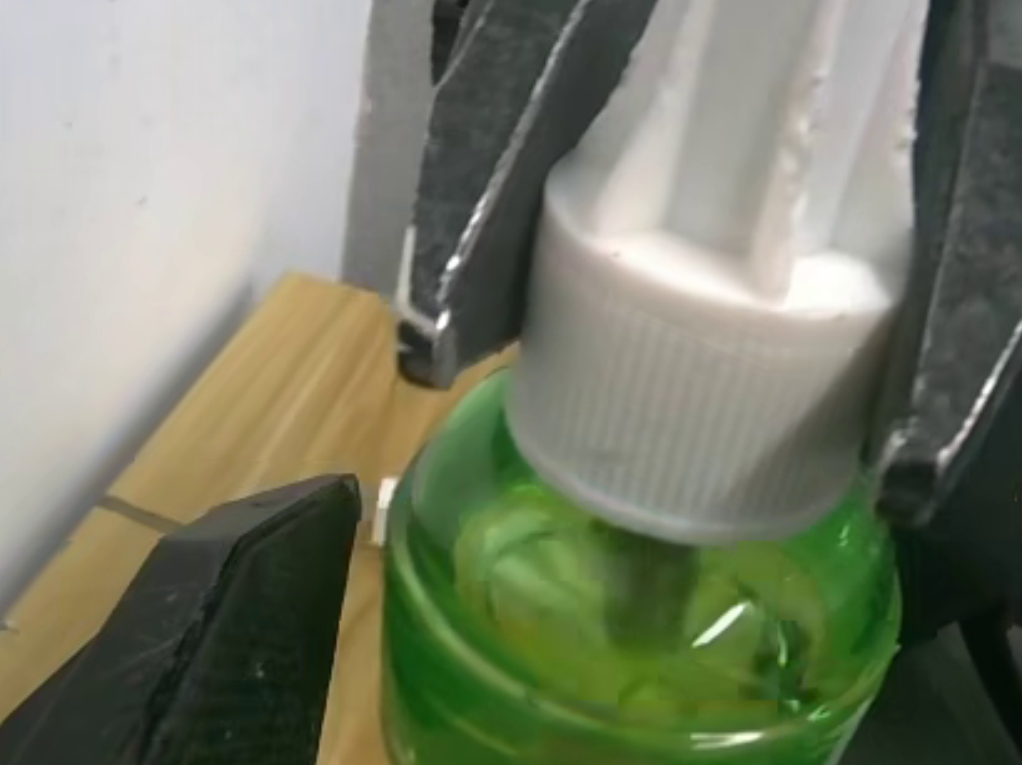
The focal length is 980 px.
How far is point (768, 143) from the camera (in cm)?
6.1
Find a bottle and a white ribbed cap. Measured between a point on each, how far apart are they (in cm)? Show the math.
Bottle: at (644, 596), depth ≈ 8.0 cm
White ribbed cap: at (726, 228), depth ≈ 6.4 cm
Offset in the image plane ≈ 2.7 cm
Depth offset = 8.0 - 6.4 = 1.6 cm
Total distance = √(offset in the image plane² + depth offset²) = √(2.7² + 1.6²) = 3.1 cm
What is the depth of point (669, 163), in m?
0.06
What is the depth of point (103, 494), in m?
0.41
